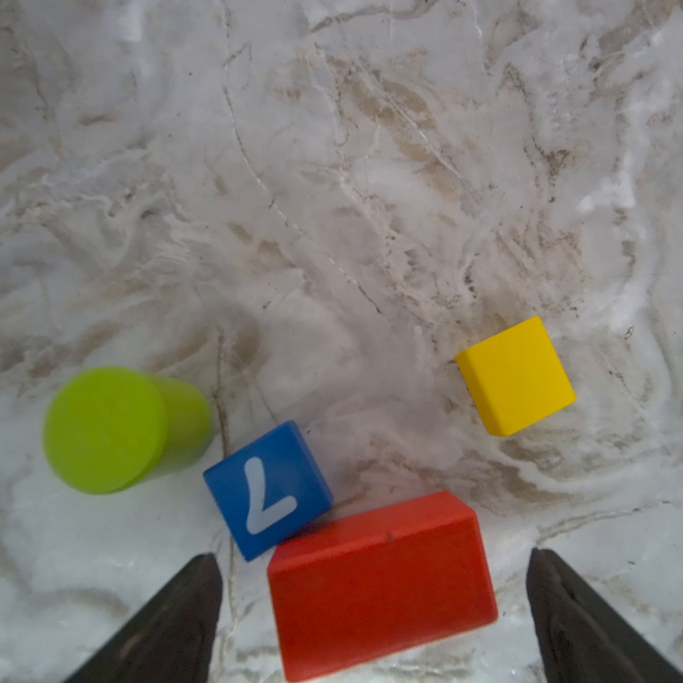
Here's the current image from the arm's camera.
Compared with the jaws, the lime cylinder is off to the left.
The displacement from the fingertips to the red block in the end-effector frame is 0.002 m to the right, 0.014 m down and 0.009 m forward.
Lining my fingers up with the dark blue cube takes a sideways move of 0.032 m to the left.
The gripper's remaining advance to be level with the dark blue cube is 0.029 m.
